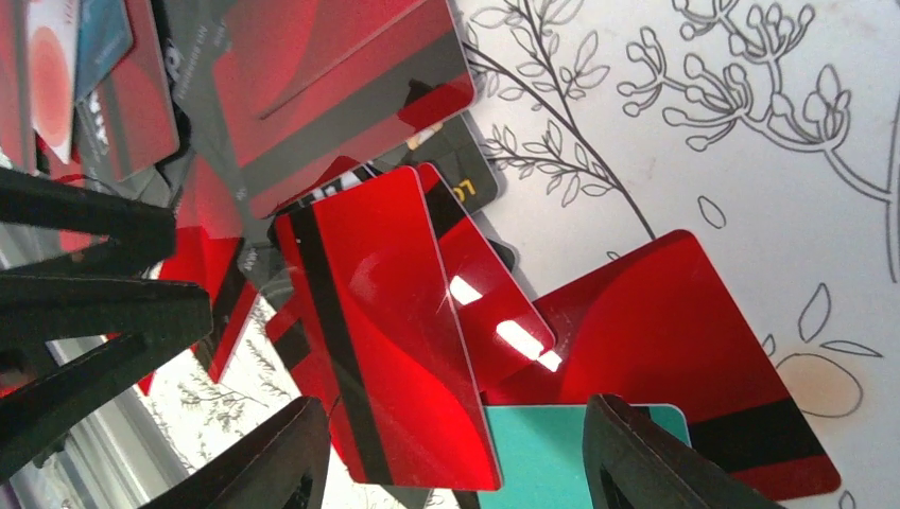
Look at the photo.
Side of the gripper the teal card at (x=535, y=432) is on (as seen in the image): right
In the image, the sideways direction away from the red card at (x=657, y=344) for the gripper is left.
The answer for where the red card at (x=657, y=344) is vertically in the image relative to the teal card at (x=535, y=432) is up.
